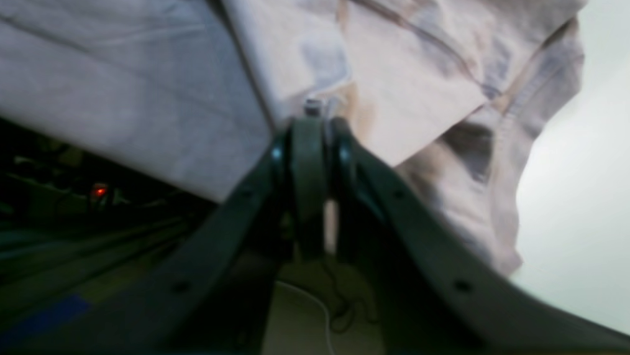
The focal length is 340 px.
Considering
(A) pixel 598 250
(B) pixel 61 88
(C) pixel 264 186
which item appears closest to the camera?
(C) pixel 264 186

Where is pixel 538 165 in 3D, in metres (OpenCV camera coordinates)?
(0.150, -0.008, 0.224)

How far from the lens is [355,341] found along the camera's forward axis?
3.273 feet

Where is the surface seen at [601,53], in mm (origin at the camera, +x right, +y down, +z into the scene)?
(206, -89, 234)

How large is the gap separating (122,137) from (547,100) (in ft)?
0.84

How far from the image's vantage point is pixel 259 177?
0.09 m

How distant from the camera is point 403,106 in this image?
0.587 ft

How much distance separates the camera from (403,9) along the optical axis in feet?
0.60

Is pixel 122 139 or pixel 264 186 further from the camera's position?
pixel 122 139

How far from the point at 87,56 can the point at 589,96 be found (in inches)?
12.58

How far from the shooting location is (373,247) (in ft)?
0.29

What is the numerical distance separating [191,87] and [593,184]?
0.27 metres

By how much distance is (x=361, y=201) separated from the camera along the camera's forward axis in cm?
9.0

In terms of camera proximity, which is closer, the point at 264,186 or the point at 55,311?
the point at 264,186

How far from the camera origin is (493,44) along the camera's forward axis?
19.8cm

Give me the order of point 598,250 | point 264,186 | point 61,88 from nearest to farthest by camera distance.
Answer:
point 264,186 < point 61,88 < point 598,250

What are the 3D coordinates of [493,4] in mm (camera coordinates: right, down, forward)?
(106, -102, 195)

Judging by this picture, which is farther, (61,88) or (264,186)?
(61,88)

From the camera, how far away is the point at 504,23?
0.650ft

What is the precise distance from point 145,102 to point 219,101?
0.129 ft

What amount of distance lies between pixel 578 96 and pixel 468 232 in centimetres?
13.7

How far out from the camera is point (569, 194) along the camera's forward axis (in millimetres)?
227

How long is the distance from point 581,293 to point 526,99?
0.452ft
